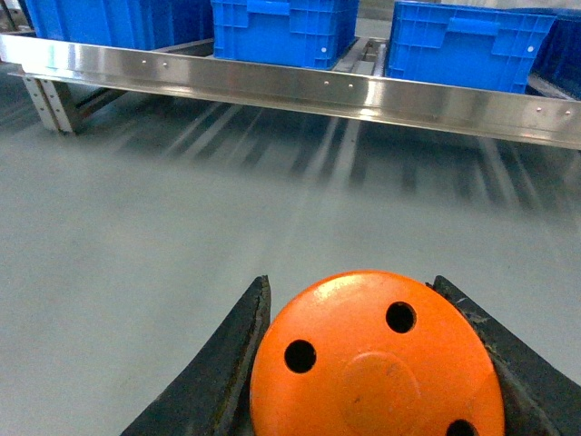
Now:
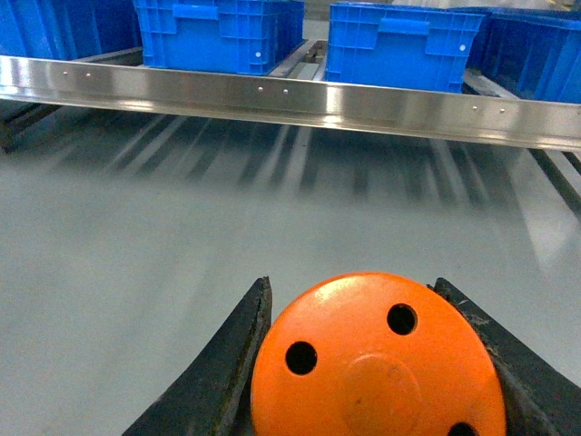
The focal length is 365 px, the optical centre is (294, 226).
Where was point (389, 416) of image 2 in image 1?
on the gripper
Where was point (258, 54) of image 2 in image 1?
[324, 50]
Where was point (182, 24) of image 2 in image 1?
[253, 18]
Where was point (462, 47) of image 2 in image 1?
[530, 49]
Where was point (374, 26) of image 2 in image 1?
[442, 26]
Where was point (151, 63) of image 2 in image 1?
[220, 54]
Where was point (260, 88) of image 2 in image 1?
[326, 82]
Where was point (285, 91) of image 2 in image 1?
[350, 86]
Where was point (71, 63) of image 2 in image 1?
[151, 53]
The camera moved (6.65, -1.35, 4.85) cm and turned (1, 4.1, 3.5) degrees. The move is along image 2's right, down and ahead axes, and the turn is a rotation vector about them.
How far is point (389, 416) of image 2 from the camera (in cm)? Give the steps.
In image 1: it moves with the camera, so can't triangulate
Depth ≈ 6.5 cm
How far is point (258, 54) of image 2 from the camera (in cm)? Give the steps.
In image 1: (324, 50)
Lens distortion: small
Without the rotation = (324, 50) rotated by (-1, -4.1, -3.5) degrees = (287, 57)
Disparity in x = 287 − 258 = 29 px
Pixels from centre = 287 − 294 = -7 px
Depth = (focal length × move right − pixels from centre × move ahead) ÷ disparity = (365 × 6.65 − (-7) × 4.85) ÷ 29 = (2427.25 − (-33.95)) ÷ 29 = 2461.2 ÷ 29 = 84.9 cm
